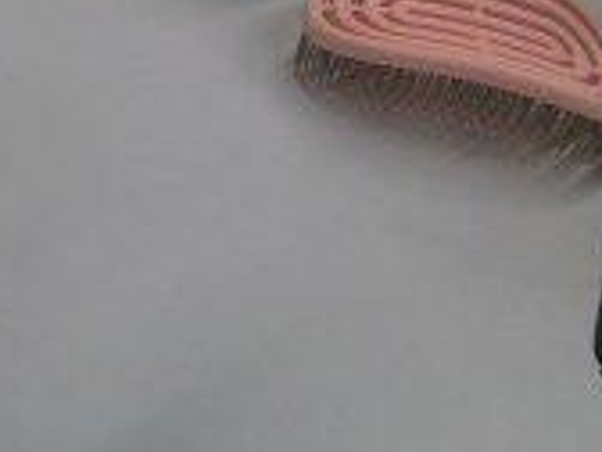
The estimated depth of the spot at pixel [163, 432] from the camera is 6.8 in.
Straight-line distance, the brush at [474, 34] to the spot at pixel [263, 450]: 6.9 in.
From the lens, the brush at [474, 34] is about 11.3 in away.
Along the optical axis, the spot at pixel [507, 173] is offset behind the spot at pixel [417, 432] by 3.5 in.
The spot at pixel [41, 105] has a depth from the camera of 9.4 in.
